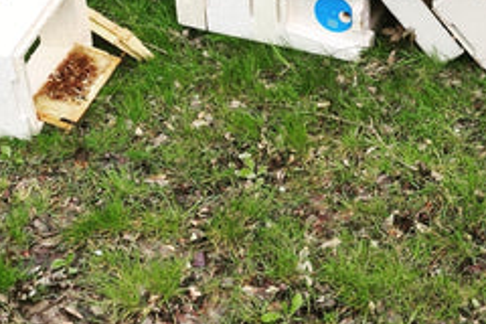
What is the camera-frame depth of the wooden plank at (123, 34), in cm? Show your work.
Edge pixels: (87, 14), (152, 58)
Real span across the view ≈ 37.6 cm
Span in pixels = √((152 - 87)² + (58 - 14)²) = 78 px
Focal length ≈ 1040 px
Depth = focal length × real span / span in pixels = 1040 × 37.6 / 78 = 501.3 cm
